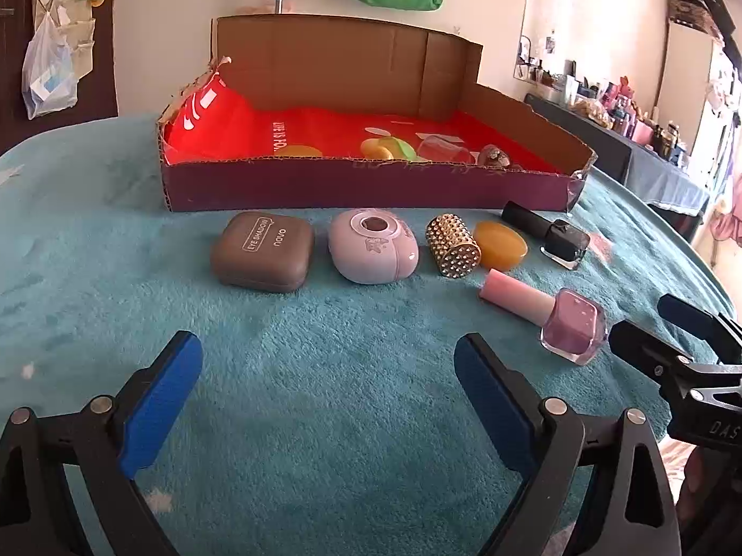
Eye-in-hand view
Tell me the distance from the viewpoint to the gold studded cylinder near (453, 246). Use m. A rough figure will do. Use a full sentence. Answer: The gold studded cylinder near (453, 246) appears at a camera distance of 0.17 m.
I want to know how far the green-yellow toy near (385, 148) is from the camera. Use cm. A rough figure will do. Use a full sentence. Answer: Looking through the camera, the green-yellow toy near (385, 148) is about 24 cm away.
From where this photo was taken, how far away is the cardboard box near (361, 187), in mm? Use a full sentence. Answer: The camera sees the cardboard box near (361, 187) at a depth of 211 mm.
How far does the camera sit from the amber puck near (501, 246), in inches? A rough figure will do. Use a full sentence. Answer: Relative to the camera, the amber puck near (501, 246) sits at a depth of 7 in.
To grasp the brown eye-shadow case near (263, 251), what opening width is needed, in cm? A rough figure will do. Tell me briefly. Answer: The brown eye-shadow case near (263, 251) is roughly 5 cm across.
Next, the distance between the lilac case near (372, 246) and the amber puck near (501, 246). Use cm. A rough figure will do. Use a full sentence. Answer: The estimated distance from the amber puck near (501, 246) to the lilac case near (372, 246) is 9 cm.
